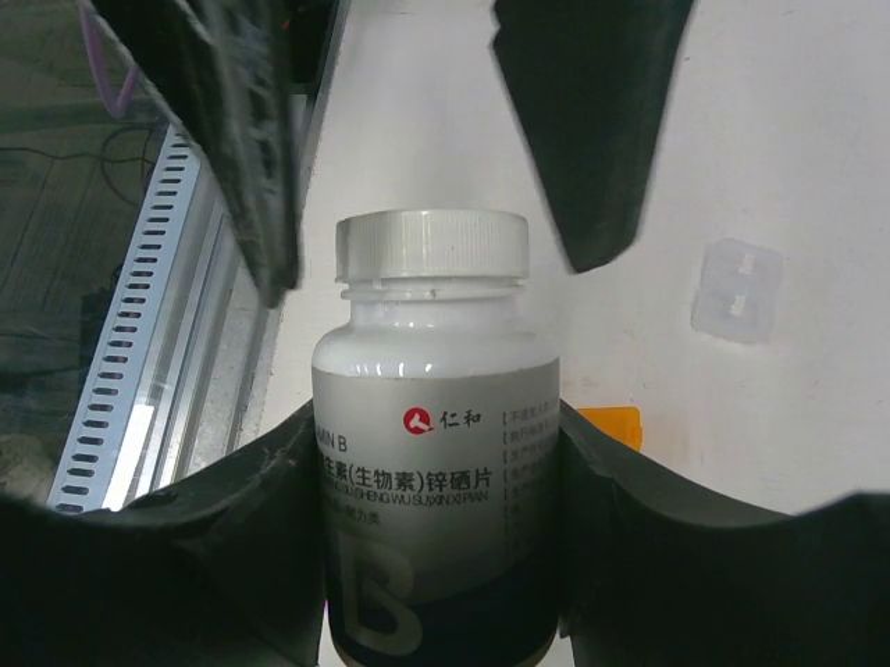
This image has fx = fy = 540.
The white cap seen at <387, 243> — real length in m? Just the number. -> 0.037
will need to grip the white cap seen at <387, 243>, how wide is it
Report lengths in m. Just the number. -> 0.012
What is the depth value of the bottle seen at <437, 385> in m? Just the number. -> 0.091
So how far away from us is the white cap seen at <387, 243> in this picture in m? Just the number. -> 0.095
